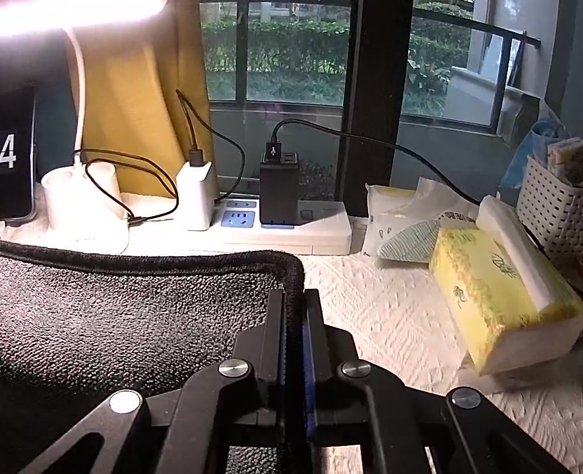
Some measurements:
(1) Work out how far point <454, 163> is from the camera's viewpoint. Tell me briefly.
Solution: About 1966 millimetres from the camera.
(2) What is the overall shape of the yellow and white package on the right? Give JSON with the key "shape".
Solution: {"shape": "rectangular"}
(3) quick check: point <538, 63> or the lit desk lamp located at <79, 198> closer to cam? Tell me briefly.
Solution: The lit desk lamp located at <79, 198>, I think.
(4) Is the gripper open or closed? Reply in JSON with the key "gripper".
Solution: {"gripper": "closed"}
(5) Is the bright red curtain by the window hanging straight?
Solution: The curtain is yellow, not red.
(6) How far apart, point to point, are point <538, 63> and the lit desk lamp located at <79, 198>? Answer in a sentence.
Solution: The distance is about 2289 millimetres.
